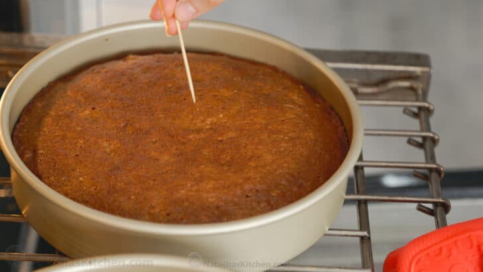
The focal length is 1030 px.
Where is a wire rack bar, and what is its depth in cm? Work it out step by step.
Pixel: (430, 159)
Edges: (420, 85), (441, 227)
Apparent size = sqrt((441 - 420)^2 + (227 - 85)^2) = 144 px
Physical size: about 9.9 cm
Depth = focal length * physical size / apparent size = 1030 * 9.9 / 144 = 70.8 cm
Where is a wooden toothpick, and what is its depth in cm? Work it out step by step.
Pixel: (186, 62)
Edges: (176, 19), (194, 102)
Apparent size = sqrt((194 - 176)^2 + (102 - 19)^2) = 85 px
Physical size: about 5.6 cm
Depth = focal length * physical size / apparent size = 1030 * 5.6 / 85 = 67.9 cm
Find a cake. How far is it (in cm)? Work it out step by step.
Pixel: (180, 137)
Edges: (12, 135), (347, 142)
Apparent size = sqrt((347 - 12)^2 + (142 - 135)^2) = 335 px
Physical size: about 21.8 cm
Depth = focal length * physical size / apparent size = 1030 * 21.8 / 335 = 67.0 cm
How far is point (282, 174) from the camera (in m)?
0.651
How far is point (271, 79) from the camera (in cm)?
73.3
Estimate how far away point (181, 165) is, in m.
0.650
